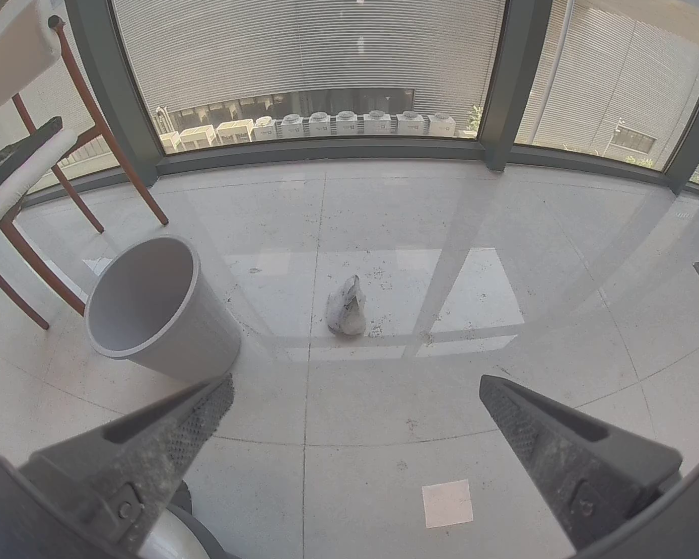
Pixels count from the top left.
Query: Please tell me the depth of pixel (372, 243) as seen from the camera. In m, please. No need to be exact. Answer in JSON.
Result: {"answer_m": 0.71}
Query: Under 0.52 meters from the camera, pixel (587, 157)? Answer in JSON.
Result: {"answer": false}
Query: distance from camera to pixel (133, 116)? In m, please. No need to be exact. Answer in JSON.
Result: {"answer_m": 0.75}
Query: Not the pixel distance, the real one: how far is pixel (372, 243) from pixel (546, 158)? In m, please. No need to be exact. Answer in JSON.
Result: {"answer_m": 0.95}
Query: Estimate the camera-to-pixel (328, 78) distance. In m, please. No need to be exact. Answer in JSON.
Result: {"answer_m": 0.80}
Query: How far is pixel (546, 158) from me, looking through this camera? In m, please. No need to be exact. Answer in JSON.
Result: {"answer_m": 0.92}
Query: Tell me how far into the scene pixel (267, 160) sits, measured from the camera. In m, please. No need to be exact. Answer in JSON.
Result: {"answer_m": 0.97}
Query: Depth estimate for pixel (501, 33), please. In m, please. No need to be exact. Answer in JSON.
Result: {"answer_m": 0.60}
